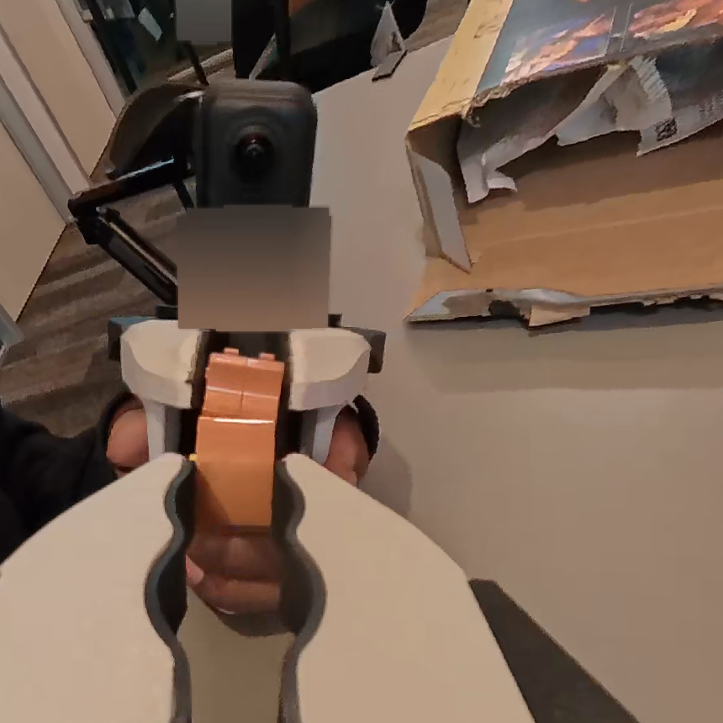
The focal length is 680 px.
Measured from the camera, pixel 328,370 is 17 centimetres away.
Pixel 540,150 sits 51 centimetres from the camera.
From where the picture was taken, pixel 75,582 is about 8 centimetres away.
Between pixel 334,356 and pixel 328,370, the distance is 1 centimetre.
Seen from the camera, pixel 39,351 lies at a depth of 241 centimetres.
